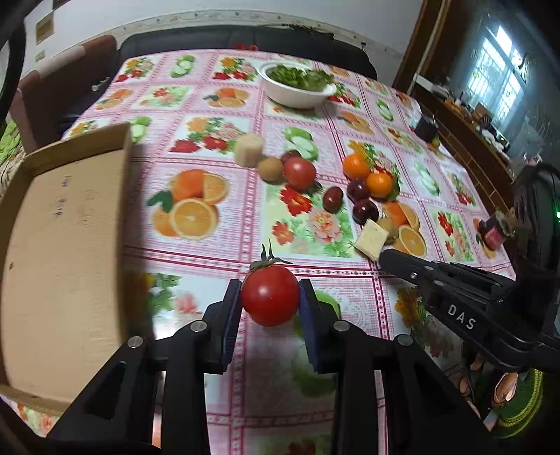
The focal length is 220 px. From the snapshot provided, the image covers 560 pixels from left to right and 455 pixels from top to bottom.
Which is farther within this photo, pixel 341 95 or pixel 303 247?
pixel 341 95

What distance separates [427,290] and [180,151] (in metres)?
0.274

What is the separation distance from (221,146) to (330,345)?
0.245m

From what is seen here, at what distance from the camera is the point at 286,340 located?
0.466ft

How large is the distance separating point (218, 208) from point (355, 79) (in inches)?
20.52

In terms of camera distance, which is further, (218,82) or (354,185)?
(218,82)

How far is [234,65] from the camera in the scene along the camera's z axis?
1.205 feet

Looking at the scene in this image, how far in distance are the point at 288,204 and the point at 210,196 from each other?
0.078 metres

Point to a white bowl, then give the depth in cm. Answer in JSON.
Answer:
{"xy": [296, 94], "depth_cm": 29.1}

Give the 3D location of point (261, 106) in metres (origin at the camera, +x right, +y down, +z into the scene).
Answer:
(-0.012, -0.210, 0.325)

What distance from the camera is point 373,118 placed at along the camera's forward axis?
1.295 ft

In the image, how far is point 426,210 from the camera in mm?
255

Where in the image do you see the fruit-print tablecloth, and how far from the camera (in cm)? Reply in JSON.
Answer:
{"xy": [217, 252], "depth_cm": 17.4}

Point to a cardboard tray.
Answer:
(63, 245)

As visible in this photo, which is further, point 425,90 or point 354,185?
point 425,90

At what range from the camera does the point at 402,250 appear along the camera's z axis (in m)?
0.207

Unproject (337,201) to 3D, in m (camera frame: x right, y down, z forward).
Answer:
(0.070, -0.029, 0.213)

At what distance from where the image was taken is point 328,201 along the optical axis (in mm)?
211

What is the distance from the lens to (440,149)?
1.323 ft

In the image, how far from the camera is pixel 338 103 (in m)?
0.391
